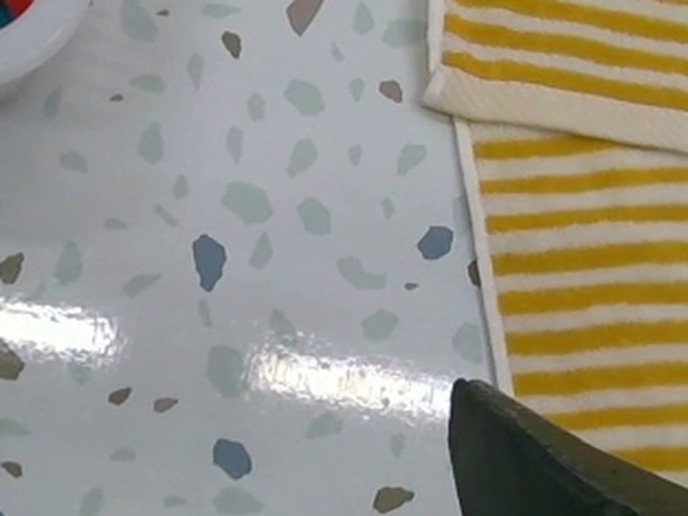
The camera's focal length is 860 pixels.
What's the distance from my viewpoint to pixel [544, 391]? 333 mm
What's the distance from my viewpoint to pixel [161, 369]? 309 mm
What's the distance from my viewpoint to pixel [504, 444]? 121 mm
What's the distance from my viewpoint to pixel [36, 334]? 304 mm
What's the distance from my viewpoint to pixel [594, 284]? 347 mm
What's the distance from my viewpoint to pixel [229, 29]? 348 mm
